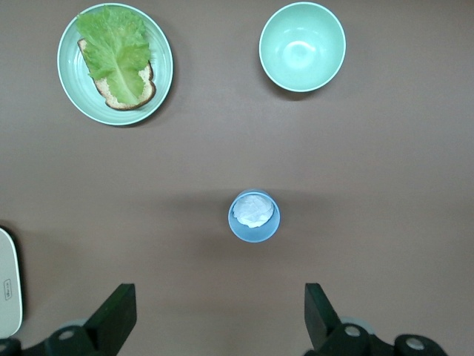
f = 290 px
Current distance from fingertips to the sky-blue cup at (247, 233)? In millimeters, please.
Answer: 318 millimetres
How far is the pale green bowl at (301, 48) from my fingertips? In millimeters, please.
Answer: 449 millimetres
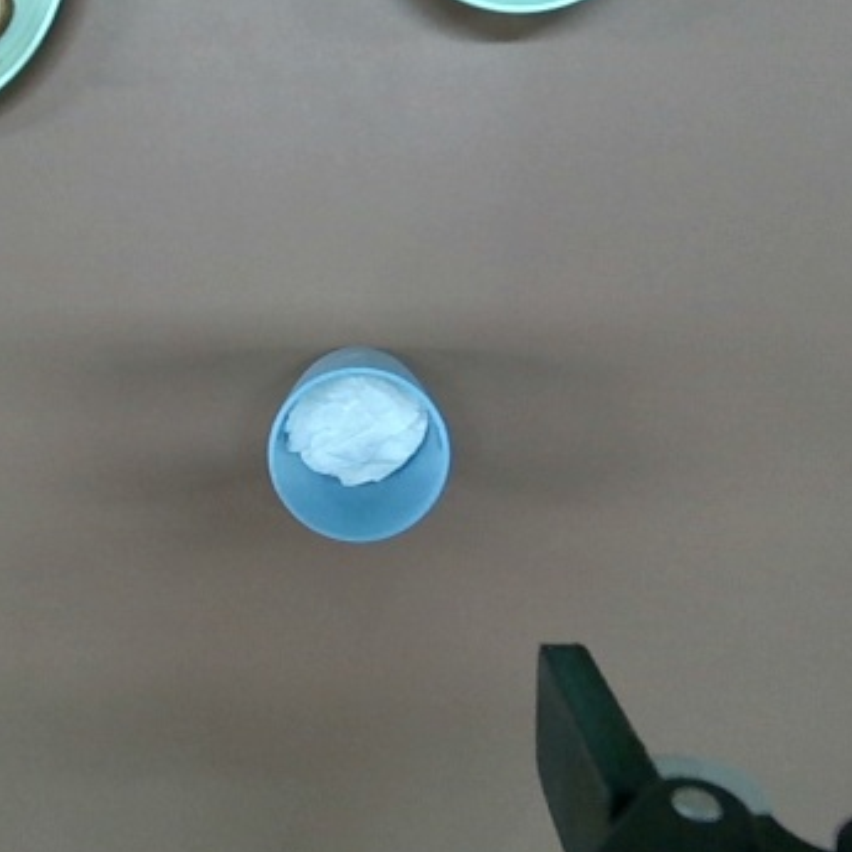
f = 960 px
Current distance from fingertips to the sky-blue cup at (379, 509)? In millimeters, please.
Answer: 300 millimetres
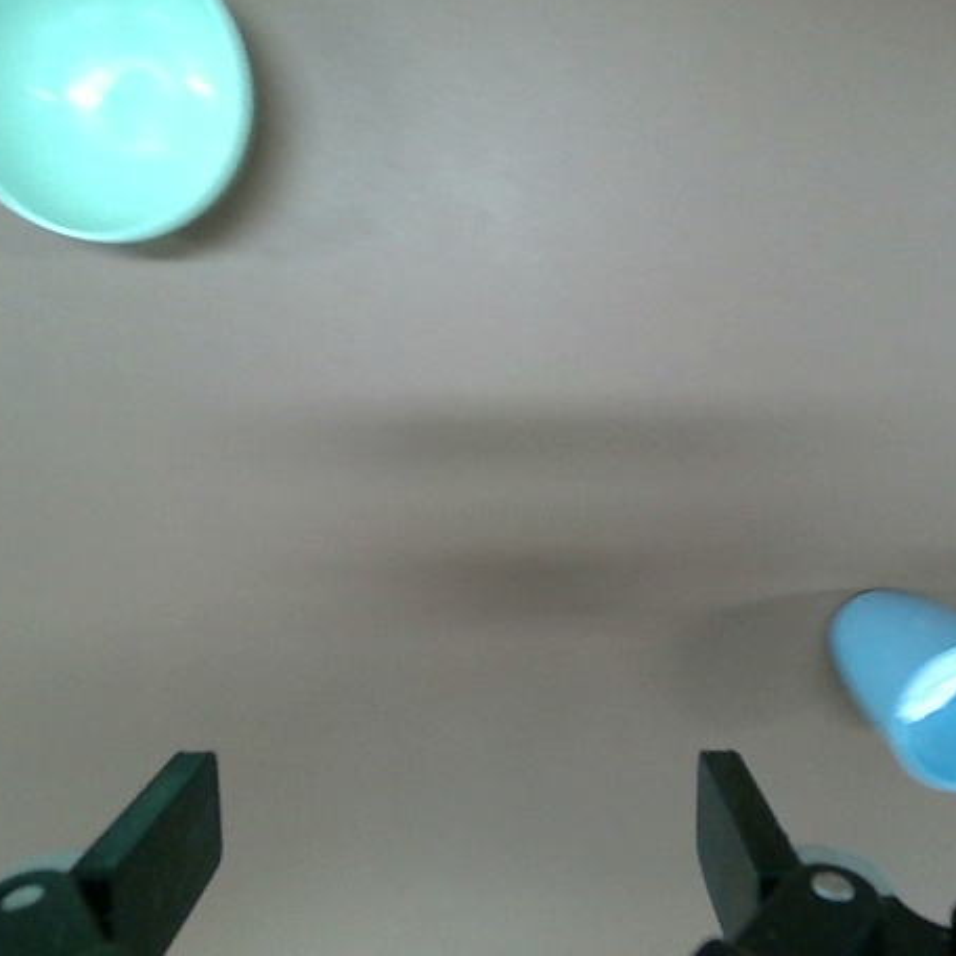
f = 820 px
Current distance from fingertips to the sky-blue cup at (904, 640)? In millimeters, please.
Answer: 322 millimetres
